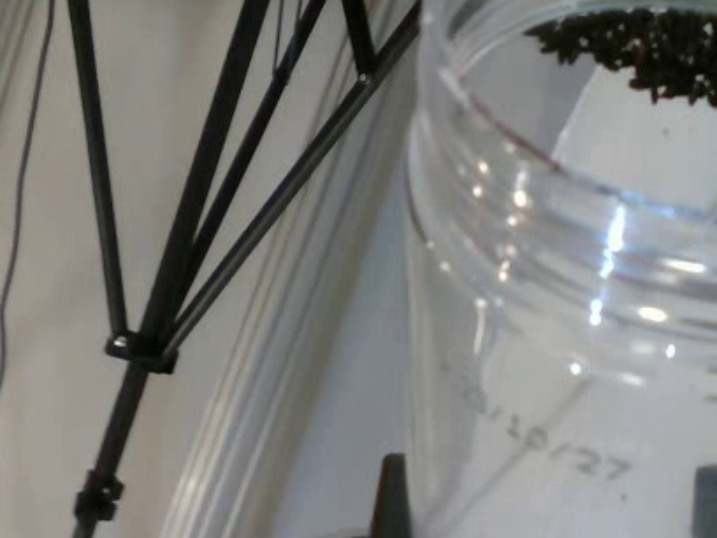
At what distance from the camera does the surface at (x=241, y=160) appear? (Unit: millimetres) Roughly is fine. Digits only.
1007
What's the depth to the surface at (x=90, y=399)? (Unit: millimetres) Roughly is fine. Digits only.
1867
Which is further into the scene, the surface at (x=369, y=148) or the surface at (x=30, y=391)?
surface at (x=30, y=391)
